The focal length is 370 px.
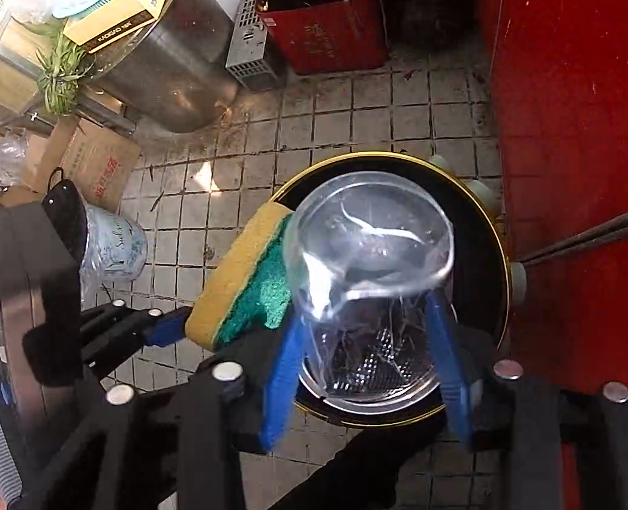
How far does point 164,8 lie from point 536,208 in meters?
0.812

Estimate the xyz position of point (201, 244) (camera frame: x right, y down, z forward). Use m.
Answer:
(-0.309, -0.022, 0.981)

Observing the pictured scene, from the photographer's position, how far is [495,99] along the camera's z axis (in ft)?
1.968

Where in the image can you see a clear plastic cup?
(367, 238)

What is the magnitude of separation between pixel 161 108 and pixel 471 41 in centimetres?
86.7

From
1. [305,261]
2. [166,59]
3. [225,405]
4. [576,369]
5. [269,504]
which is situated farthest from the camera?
[269,504]

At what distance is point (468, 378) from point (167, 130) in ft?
3.892

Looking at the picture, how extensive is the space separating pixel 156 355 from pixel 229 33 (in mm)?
929

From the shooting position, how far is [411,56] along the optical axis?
834mm

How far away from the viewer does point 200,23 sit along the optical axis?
2.440 ft

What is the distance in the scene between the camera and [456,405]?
74 mm

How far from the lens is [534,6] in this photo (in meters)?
0.272

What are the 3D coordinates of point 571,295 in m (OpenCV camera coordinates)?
(0.230, 0.044, 0.274)

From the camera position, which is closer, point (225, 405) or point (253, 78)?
point (225, 405)

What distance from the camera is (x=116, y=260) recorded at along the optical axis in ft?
3.037

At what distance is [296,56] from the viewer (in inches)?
33.00

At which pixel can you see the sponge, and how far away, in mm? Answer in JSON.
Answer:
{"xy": [241, 281], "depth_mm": 204}

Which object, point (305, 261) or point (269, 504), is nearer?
point (305, 261)

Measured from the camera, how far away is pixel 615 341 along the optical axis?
17.8 cm
